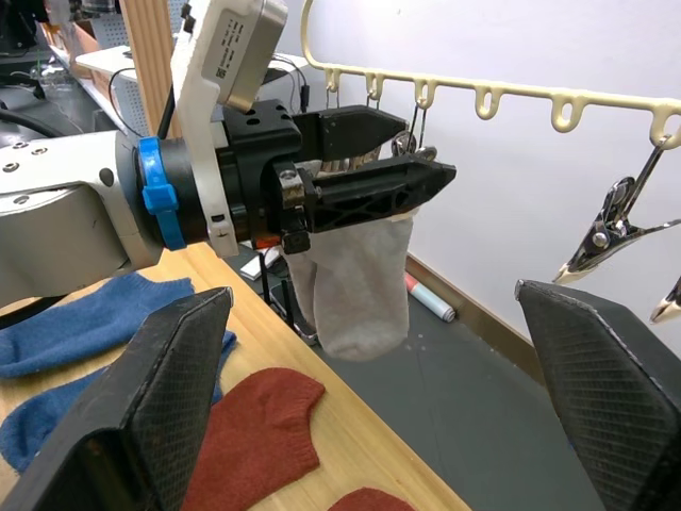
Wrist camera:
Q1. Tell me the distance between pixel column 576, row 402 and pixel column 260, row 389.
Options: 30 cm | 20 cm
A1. 30 cm

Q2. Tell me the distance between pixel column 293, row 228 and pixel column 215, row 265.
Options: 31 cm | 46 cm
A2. 31 cm

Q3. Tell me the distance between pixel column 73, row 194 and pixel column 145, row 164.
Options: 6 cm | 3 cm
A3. 3 cm

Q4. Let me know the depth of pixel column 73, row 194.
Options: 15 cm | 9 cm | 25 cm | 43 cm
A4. 15 cm

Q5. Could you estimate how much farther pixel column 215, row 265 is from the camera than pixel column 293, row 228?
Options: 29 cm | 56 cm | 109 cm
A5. 29 cm

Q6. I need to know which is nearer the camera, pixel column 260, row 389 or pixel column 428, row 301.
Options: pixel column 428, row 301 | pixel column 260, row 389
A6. pixel column 260, row 389

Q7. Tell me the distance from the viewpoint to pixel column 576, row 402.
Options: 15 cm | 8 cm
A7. 8 cm

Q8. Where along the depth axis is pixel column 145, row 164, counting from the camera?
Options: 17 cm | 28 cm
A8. 17 cm

